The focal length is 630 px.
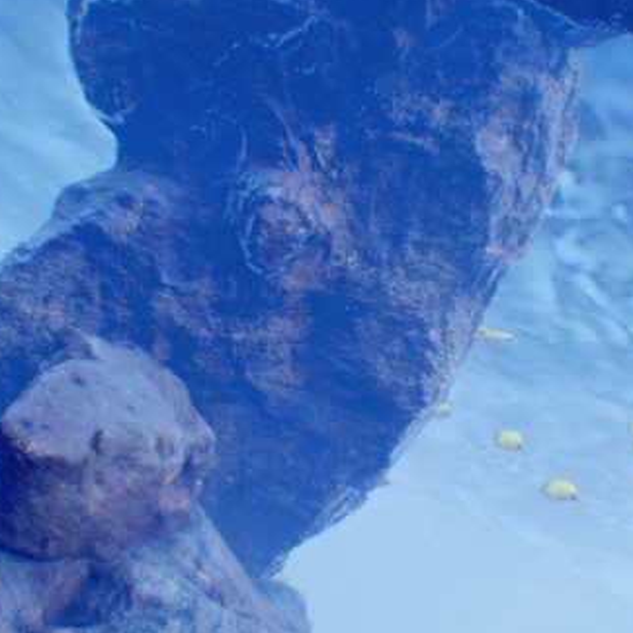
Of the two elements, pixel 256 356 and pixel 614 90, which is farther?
pixel 614 90

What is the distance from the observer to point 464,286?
31.7ft

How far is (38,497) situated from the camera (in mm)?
5176

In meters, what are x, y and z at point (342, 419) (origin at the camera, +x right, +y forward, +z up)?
(0.40, 9.40, -1.55)

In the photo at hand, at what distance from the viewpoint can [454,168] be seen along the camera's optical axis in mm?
8475

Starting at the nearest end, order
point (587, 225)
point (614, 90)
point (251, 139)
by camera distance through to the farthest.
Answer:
1. point (251, 139)
2. point (614, 90)
3. point (587, 225)

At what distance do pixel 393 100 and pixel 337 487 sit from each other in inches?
228

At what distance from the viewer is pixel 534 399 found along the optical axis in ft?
72.5

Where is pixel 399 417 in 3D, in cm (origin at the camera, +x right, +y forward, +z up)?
(122, 916, -148)

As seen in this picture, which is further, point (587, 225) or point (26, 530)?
point (587, 225)

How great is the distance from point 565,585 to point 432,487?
20.0 metres

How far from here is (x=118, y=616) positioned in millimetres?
5255

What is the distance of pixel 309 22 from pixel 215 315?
3.79m

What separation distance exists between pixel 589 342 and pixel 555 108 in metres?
9.98

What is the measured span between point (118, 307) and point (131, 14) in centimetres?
357

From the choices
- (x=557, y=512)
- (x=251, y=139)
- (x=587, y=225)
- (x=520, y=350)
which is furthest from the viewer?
(x=557, y=512)

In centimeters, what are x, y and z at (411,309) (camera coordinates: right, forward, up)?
(138, 909, 9)

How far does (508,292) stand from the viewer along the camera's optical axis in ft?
55.1

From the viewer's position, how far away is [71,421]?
5364mm

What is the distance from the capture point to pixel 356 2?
24.7 feet

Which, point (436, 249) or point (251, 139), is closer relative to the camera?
point (251, 139)

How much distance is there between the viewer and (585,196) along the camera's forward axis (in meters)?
12.6

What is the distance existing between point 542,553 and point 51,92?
140 feet
